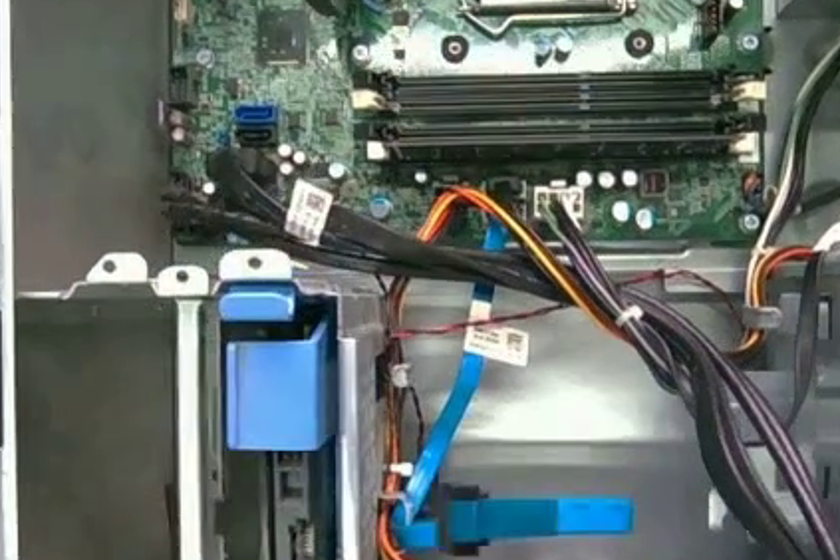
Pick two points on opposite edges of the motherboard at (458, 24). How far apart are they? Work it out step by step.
True size ≈ 24.3 cm
Edge pixels: (173, 20), (762, 30)
Apparent size = √((762 - 173)² + (30 - 20)²) = 589 px
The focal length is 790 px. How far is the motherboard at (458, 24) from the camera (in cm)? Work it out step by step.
Distance from the camera = focal length × true size / apparent size = 790 × 24.3 / 589 = 32.6 cm
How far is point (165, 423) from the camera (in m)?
0.34
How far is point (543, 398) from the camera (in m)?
0.34
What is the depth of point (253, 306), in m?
0.18
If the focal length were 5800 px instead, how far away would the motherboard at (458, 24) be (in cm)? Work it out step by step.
Distance from the camera = focal length × true size / apparent size = 5800 × 24.3 / 589 = 239.3 cm
